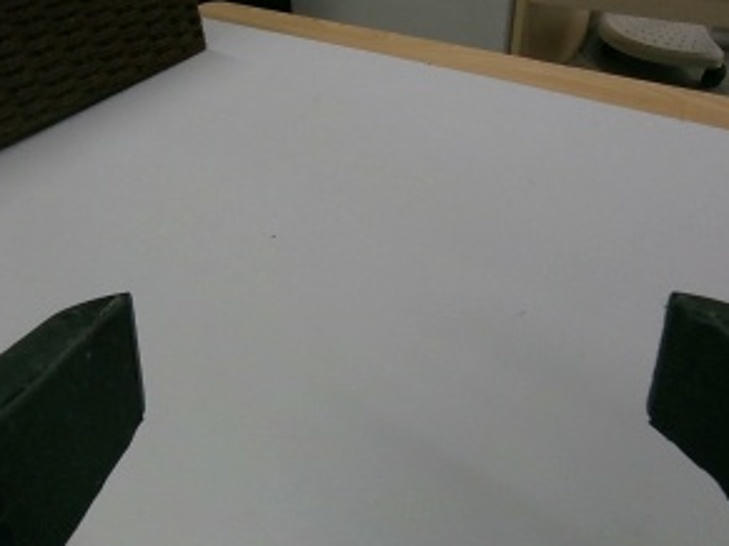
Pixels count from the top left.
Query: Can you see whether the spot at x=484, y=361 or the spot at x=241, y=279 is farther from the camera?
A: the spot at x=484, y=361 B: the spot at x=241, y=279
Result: B
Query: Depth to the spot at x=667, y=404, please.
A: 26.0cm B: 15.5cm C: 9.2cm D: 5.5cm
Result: C
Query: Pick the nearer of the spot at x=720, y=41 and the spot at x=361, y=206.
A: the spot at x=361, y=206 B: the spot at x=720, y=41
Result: A
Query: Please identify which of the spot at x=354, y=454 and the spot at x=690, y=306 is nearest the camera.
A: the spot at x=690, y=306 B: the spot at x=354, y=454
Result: A
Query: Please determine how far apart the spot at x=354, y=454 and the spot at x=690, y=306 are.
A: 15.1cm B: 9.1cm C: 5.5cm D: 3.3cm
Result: A
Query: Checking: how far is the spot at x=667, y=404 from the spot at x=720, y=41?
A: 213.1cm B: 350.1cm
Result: A
